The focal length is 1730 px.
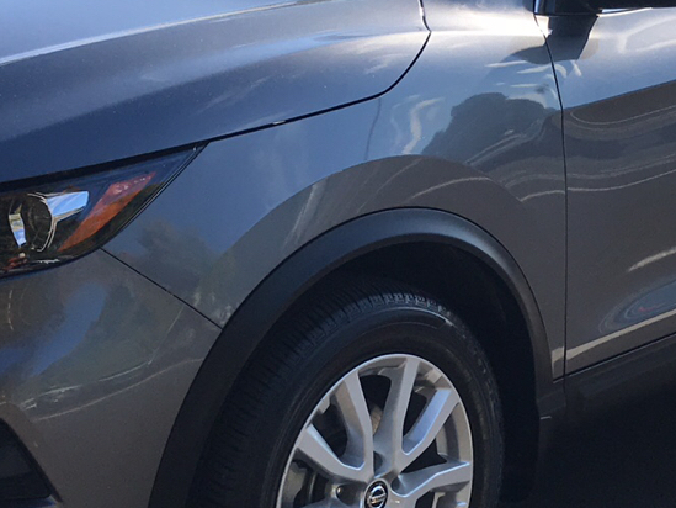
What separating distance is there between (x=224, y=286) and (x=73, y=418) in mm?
318

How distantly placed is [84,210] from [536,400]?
114 cm

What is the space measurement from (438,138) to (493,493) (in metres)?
0.72

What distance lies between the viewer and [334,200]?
2.90 meters

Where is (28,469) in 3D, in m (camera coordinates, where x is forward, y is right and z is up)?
(2.62, -0.46, -0.32)

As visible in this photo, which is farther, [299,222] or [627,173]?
[627,173]

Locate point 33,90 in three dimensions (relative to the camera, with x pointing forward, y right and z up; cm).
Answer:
(277, -49, 26)

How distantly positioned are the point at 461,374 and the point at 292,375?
1.48 feet

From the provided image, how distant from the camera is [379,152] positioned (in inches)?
117

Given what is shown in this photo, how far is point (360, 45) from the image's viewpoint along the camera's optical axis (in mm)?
3060

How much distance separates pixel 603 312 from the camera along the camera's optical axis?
11.4 ft

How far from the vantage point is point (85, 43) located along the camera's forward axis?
2.95 meters

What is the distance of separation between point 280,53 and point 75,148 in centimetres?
46

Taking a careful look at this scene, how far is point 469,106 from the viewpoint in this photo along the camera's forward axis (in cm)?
314

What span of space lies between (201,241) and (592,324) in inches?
41.8

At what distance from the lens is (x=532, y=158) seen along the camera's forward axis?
3252 mm

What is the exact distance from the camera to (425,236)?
120 inches

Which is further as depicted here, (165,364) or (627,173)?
(627,173)

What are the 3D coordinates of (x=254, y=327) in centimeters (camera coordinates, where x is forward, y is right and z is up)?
(278, -13, -12)

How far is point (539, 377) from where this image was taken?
3.37 metres
